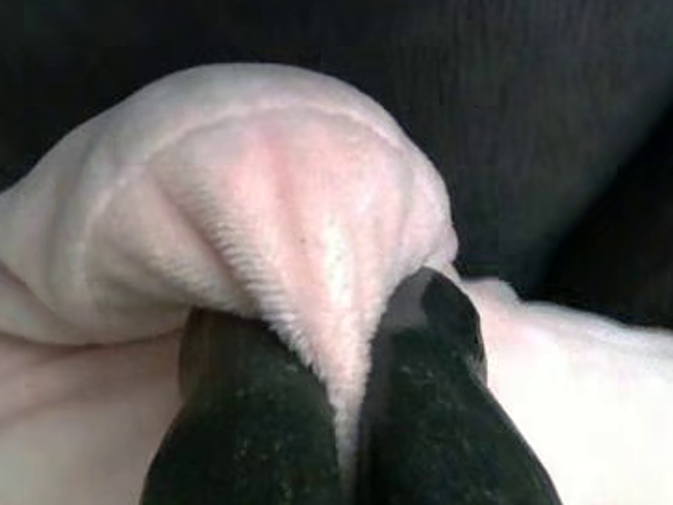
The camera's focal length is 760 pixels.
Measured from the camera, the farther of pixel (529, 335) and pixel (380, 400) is pixel (529, 335).
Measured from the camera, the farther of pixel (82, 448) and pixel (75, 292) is pixel (82, 448).
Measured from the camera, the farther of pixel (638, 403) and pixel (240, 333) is pixel (638, 403).
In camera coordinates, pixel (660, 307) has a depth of 19.1 cm.
